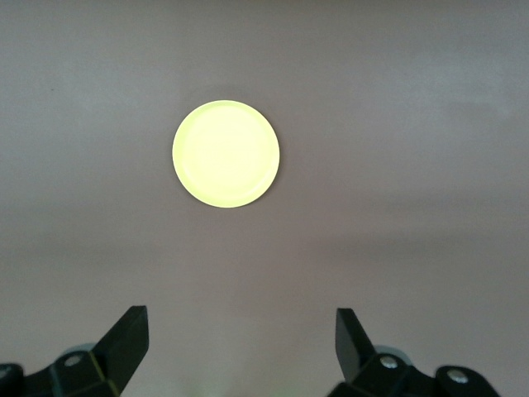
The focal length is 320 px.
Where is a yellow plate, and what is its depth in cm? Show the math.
Position in the image: (225, 154)
Edges: (226, 100), (226, 208)
Size in pixels = 208 - 100 = 108 px
True size ≈ 18.7 cm
Depth = focal length * true size / size in pixels = 320 * 18.7 / 108 = 55.4 cm
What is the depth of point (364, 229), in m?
0.60
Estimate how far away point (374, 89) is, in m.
0.55
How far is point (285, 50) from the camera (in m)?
0.53
